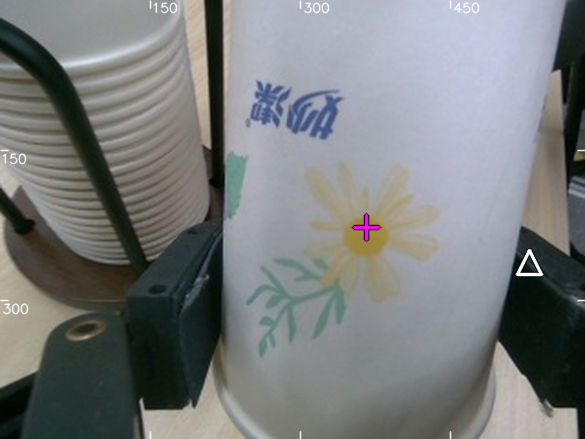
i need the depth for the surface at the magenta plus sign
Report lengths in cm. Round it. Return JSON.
{"result_cm": 5}

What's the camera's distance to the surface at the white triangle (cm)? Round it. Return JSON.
{"result_cm": 7}

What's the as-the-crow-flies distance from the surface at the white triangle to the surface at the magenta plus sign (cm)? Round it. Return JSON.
{"result_cm": 3}

